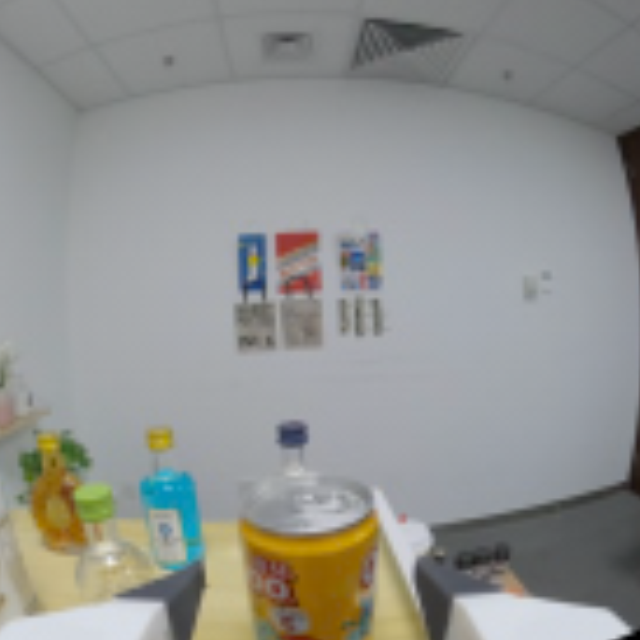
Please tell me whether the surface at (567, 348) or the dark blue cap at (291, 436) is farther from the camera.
The surface at (567, 348)
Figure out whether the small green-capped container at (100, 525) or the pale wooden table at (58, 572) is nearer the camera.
The small green-capped container
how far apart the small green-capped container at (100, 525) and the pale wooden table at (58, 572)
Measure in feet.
About 0.5ft
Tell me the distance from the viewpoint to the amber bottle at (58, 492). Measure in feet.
About 0.8ft
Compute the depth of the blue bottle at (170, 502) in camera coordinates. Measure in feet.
About 0.7ft
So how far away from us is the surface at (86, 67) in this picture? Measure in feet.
About 4.9ft
